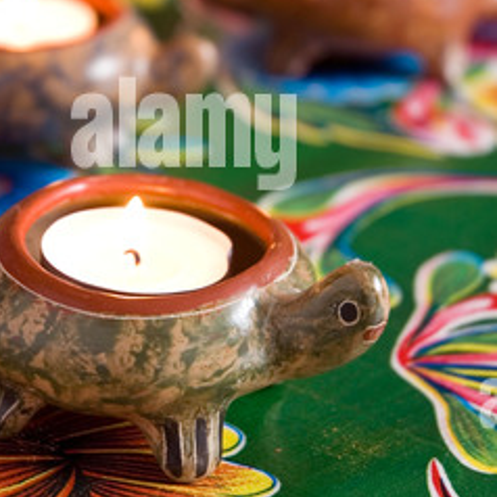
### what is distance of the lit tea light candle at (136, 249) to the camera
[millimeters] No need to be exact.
457

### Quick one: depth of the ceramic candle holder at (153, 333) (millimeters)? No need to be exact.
433

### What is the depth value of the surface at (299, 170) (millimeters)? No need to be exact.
582

